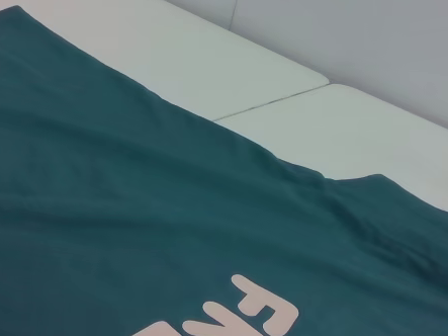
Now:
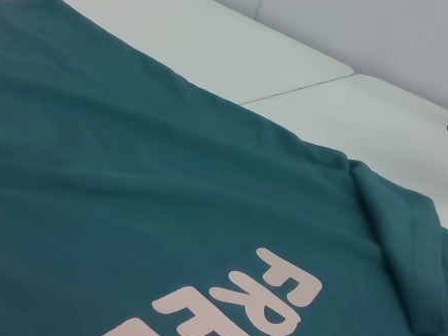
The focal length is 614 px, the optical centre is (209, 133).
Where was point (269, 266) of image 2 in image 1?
[245, 294]
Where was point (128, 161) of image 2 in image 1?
[99, 187]
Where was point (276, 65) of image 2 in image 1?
[251, 77]
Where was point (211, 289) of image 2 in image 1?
[185, 323]
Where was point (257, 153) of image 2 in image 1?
[232, 172]
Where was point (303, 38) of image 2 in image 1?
[279, 48]
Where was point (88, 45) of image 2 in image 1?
[58, 63]
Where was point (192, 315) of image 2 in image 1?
out of view
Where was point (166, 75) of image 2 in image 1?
[138, 92]
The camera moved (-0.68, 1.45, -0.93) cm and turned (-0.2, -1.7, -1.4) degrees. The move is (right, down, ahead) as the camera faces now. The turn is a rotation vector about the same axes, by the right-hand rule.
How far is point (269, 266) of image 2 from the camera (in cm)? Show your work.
Match in image 1: (245, 294)
Lens distortion: small
With the camera's turn undone = (245, 294) rotated by (0.2, 1.7, 1.4) degrees = (259, 293)
Parallax in y = 293 - 266 = 27 px
Pixels from centre = 293 - 133 = 160 px
Depth = (focal length × move down - pixels from centre × move ahead) / parallax = (614 × 1.45 - 160 × (-0.93)) / 27 = (890.3 - (-148.8)) / 27 = 1039.1 / 27 = 38.5 cm
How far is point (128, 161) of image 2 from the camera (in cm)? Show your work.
Match in image 1: (99, 187)
Lens distortion: small
With the camera's turn undone = (99, 187) rotated by (0.2, 1.7, 1.4) degrees = (116, 182)
Parallax in y = 182 - 161 = 21 px
Pixels from centre = 182 - 133 = 49 px
Depth = (focal length × move down - pixels from centre × move ahead) / parallax = (614 × 1.45 - 49 × (-0.93)) / 21 = (890.3 - (-45.57)) / 21 = 935.87 / 21 = 44.6 cm
